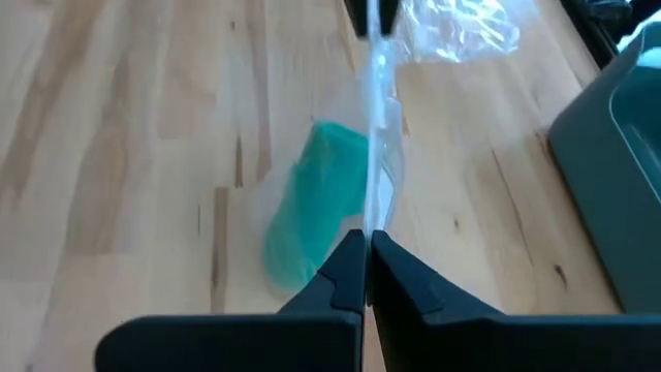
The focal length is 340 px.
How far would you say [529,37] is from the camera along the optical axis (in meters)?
0.440

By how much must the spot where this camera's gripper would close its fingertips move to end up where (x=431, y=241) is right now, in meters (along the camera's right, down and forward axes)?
(0.066, 0.026, 0.163)

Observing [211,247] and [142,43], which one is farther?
[142,43]

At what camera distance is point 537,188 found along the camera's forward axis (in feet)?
1.070

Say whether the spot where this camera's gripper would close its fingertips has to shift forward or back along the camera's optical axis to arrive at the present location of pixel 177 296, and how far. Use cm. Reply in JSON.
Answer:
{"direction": "forward", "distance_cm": 10.1}

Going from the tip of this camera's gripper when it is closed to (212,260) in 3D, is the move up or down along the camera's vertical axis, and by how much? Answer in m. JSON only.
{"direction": "down", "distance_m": 0.031}

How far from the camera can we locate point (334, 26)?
14.02 inches

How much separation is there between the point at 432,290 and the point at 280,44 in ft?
1.026

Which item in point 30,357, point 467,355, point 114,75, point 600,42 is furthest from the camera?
point 600,42

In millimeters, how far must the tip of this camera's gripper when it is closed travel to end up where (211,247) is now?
155

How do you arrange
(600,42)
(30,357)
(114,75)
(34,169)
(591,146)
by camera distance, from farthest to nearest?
1. (600,42)
2. (591,146)
3. (114,75)
4. (34,169)
5. (30,357)

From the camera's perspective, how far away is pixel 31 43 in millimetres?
261

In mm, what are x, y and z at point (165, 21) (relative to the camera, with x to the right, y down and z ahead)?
(-157, -152, 304)

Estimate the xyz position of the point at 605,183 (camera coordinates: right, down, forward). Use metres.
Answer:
(0.235, -0.003, 0.289)

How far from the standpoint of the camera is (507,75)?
1.286ft

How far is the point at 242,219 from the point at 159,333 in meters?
0.213

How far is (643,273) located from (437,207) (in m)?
0.167

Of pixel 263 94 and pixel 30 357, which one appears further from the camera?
pixel 263 94

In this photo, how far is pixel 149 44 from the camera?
0.288 meters

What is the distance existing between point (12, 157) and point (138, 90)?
9.3 centimetres

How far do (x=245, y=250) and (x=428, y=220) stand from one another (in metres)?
0.148

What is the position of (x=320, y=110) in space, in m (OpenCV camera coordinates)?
(-0.015, -0.069, 0.303)

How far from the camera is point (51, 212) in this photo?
213 mm

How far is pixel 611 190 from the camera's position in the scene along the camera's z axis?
28.3 centimetres

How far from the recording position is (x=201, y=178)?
24.8 cm

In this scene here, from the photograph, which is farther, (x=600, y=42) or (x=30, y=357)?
(x=600, y=42)

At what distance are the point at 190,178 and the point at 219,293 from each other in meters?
0.087
